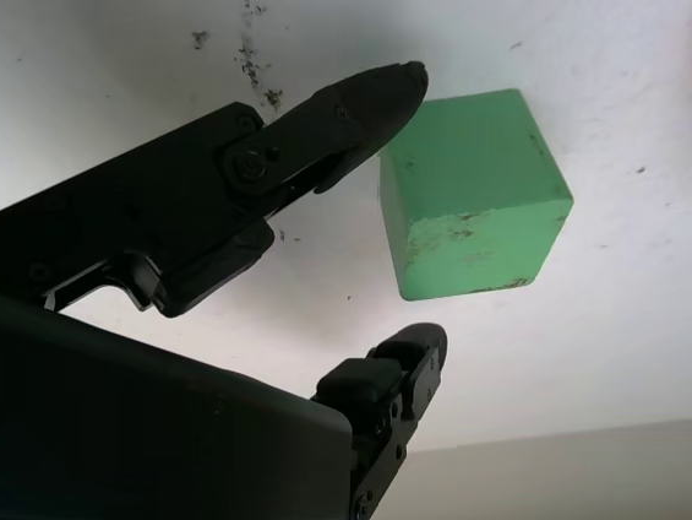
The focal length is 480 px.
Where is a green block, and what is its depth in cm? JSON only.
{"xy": [472, 189], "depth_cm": 14.1}
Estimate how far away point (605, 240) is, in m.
0.247
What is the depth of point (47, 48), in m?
0.135
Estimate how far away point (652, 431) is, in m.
0.650
